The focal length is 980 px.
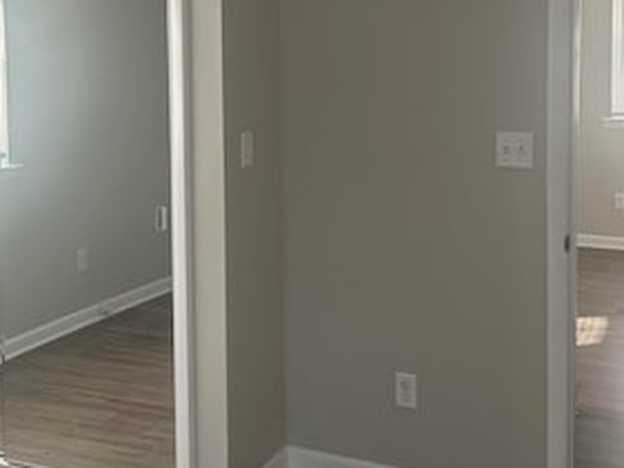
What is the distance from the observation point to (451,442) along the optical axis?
3418mm

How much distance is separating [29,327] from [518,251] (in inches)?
74.4

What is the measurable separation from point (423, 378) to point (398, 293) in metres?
0.29

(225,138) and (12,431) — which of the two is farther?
(12,431)

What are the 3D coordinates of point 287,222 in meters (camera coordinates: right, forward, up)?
(-0.09, 3.50, 0.04)

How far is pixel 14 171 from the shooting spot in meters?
3.67

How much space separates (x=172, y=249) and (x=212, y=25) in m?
0.77

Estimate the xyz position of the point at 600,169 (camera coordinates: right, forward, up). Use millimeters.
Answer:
(2128, 7346, 489)

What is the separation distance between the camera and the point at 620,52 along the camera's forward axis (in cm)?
720

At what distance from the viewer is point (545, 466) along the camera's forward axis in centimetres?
330

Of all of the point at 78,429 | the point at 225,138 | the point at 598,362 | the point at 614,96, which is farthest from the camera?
the point at 614,96

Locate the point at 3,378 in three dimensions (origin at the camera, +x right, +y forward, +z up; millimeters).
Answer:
(-1195, 3802, -553)

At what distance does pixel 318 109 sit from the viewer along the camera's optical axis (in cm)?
338

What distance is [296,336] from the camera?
3.56 metres

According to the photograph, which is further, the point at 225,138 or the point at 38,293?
the point at 38,293

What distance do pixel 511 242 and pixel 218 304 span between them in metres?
0.97

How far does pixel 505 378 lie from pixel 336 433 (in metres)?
0.65

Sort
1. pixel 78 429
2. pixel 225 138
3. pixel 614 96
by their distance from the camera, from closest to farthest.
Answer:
pixel 225 138 < pixel 78 429 < pixel 614 96

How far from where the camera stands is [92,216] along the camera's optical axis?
360 cm

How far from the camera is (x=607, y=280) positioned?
653cm

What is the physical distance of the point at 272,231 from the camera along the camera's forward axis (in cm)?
343

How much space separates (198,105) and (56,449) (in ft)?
4.79

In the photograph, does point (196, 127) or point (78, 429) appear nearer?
point (196, 127)
